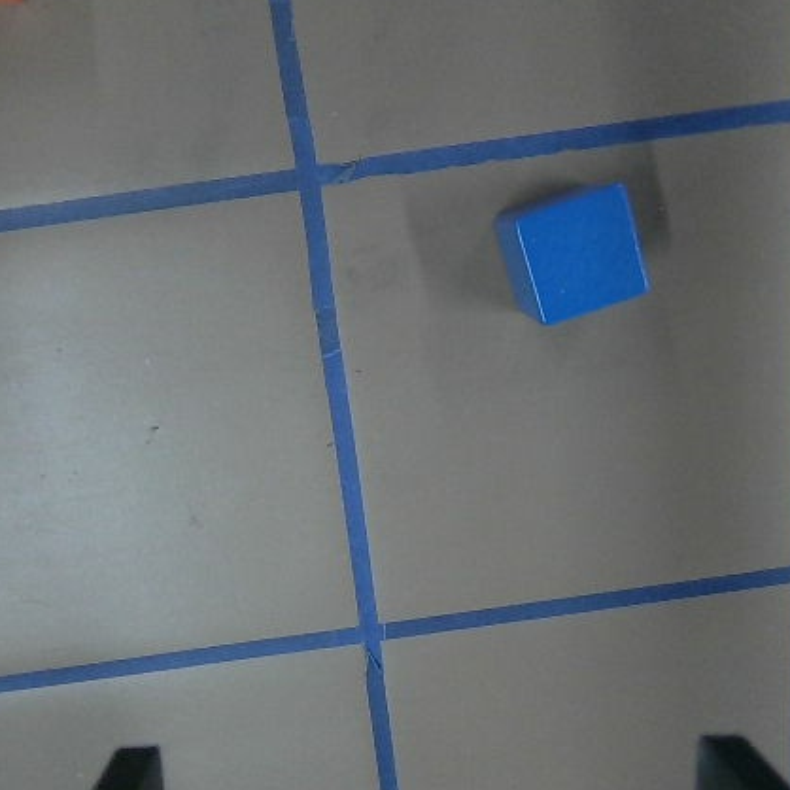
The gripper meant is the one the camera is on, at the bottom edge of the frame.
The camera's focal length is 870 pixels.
**Question:** How far above or below the gripper's pointing line does the blue block at 571,250 sit in the in-hand camera (cm)? Answer in a sentence.
**Answer:** Go 12.1cm up.

**Question:** quick check: the blue block at 571,250 left or right of the tool tip
Tell me briefly.
**Answer:** Right!

**Question:** Along the approach axis, how far is the blue block at 571,250 ahead of the jaws (cm)? Answer in a sentence.
**Answer:** That'd be 22.9cm.

